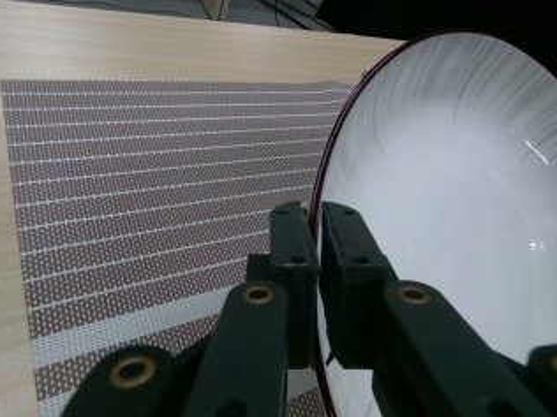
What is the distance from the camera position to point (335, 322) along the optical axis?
7.8 centimetres

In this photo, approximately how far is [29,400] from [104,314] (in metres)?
0.04

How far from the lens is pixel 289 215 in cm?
9.8

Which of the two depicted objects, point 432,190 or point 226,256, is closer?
point 432,190

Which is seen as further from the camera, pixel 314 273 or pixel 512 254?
pixel 512 254

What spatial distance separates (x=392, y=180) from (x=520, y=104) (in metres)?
0.08

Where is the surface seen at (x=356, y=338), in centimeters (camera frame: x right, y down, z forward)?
(1.5, 2.6, 7.5)

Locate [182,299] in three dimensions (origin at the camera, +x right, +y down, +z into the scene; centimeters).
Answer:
(-4.3, 4.1, 17.2)

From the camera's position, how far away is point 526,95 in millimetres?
175

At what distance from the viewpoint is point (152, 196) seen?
0.20m

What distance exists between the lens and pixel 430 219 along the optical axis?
169 millimetres

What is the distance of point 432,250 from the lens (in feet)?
0.55

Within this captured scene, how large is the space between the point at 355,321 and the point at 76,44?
0.852 feet

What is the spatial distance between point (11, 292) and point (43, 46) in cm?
16.4

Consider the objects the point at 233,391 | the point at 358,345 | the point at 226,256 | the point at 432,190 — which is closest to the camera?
the point at 233,391

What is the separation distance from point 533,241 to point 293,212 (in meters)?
0.15

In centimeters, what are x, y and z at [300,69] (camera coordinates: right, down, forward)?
(1.9, -11.8, 32.2)

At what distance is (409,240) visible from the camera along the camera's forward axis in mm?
163

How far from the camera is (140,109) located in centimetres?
23.2

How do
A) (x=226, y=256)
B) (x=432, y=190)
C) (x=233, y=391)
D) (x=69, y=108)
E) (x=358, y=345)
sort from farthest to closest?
(x=69, y=108)
(x=226, y=256)
(x=432, y=190)
(x=358, y=345)
(x=233, y=391)

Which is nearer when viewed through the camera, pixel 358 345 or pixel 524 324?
pixel 358 345

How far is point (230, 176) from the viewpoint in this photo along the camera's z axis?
0.736ft

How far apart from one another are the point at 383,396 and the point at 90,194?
0.550 feet
